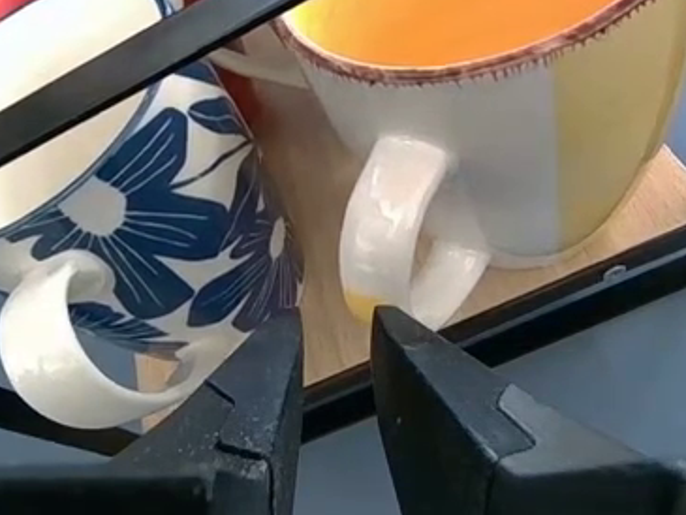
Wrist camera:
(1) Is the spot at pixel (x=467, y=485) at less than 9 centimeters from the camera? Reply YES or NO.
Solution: YES
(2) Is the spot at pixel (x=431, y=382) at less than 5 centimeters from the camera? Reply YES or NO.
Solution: NO
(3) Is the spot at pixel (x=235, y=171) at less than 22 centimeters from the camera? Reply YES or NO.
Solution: YES
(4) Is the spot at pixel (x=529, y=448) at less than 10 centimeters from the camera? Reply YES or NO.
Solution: YES
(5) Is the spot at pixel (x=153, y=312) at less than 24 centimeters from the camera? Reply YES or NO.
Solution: YES
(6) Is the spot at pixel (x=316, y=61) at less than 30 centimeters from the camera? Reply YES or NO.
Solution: YES
